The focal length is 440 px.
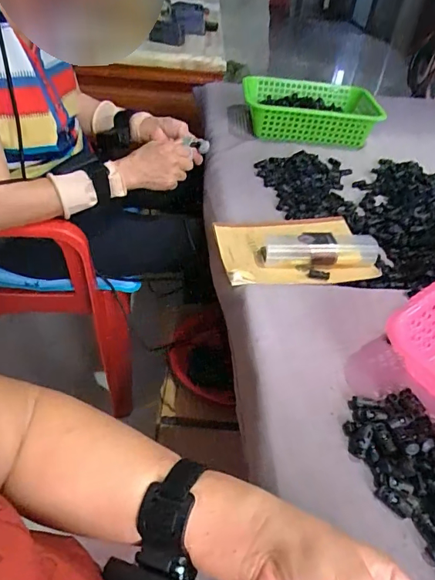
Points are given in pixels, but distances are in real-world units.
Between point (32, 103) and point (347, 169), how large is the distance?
1.875ft

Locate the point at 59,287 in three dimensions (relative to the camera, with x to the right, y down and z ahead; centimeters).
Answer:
(-29.5, -0.5, 81.3)

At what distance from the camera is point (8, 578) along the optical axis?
0.178 metres

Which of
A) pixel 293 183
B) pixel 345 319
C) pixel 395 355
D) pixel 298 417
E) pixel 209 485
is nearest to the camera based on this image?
pixel 209 485

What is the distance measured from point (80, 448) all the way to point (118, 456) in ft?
0.091

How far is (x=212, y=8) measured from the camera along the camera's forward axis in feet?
7.290

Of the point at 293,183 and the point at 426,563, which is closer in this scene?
the point at 426,563

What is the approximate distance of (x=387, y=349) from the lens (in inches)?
19.09

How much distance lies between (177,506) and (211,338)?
0.418m

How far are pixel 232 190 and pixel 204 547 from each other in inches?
24.19

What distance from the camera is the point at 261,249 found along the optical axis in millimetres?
614

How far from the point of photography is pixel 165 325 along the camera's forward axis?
889mm

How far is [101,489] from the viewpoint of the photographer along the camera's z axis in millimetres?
302

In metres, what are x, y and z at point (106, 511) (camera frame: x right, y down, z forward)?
(-0.077, 0.153, 0.302)

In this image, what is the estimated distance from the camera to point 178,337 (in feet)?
2.444

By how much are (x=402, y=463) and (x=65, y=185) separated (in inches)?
22.98

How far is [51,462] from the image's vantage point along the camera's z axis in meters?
0.302

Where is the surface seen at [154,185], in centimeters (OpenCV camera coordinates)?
(-10.5, -17.4, 72.9)

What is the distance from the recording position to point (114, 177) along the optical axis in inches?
27.70

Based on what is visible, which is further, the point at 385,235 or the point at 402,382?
the point at 385,235

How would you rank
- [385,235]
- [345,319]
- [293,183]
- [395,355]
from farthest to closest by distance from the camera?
[293,183]
[385,235]
[345,319]
[395,355]

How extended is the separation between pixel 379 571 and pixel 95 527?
0.631ft
